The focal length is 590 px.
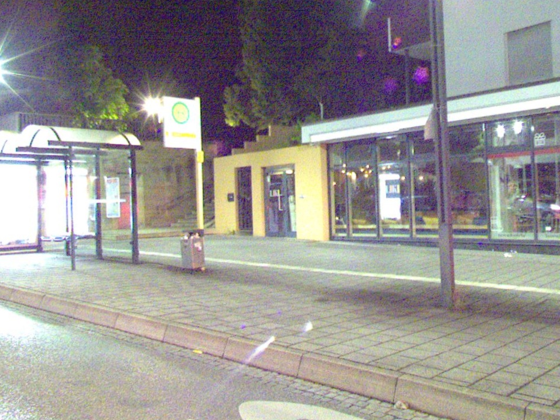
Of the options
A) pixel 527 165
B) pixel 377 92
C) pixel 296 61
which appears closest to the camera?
pixel 527 165

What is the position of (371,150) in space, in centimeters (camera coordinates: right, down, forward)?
(283, -176, 1798)

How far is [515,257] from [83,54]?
27.7 m

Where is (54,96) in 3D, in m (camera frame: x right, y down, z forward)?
(-11.94, -5.91, 31.99)

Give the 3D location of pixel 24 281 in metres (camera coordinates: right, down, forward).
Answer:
(-4.20, 1.13, 10.11)

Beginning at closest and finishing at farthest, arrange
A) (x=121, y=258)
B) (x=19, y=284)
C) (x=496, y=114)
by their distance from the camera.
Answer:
(x=19, y=284) → (x=496, y=114) → (x=121, y=258)

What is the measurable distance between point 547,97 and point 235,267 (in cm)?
698

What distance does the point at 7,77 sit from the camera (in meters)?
45.3

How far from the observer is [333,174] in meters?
17.1

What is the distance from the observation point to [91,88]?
32248mm

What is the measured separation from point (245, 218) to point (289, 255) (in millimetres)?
7530

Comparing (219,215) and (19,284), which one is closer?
(19,284)

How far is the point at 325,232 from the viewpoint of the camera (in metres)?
16.9

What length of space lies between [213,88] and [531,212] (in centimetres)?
5589

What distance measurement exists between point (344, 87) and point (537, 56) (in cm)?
1027

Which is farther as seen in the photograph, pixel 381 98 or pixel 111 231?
pixel 111 231

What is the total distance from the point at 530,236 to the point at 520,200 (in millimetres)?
1140

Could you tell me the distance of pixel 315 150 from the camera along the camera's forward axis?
16955 mm

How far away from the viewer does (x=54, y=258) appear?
1437 cm

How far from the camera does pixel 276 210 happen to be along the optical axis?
19.4 meters

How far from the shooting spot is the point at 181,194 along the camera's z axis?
981 inches

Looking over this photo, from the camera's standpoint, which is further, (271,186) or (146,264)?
(271,186)

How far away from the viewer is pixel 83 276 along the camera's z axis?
10743mm
